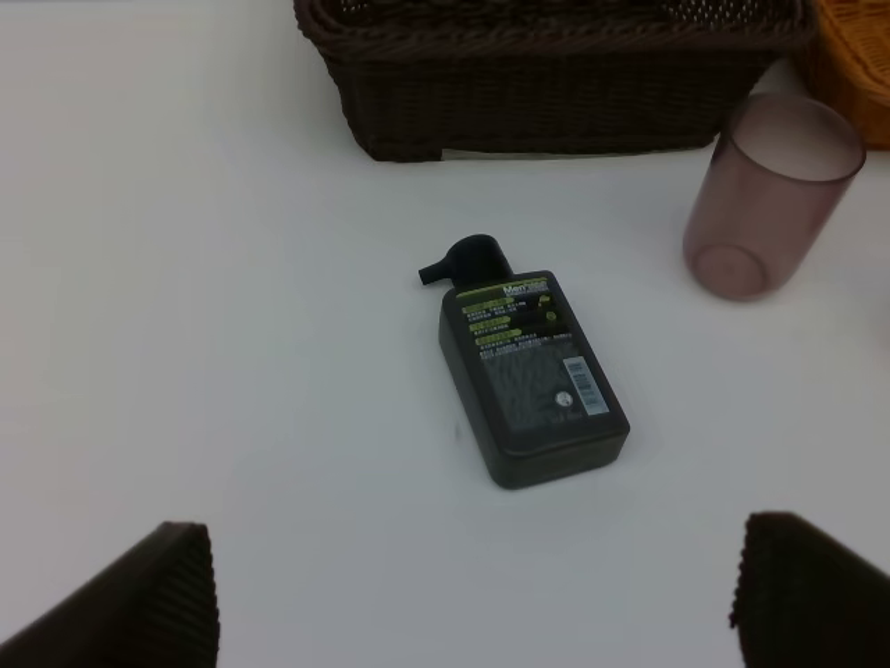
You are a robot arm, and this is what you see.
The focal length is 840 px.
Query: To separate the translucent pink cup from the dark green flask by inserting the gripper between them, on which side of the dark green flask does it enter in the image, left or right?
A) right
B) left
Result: A) right
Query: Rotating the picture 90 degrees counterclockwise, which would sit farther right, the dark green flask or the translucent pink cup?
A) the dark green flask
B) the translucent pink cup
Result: A) the dark green flask
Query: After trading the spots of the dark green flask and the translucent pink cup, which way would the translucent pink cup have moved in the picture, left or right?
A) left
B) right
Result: A) left
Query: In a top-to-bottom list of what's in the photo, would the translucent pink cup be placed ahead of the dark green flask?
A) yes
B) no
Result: A) yes
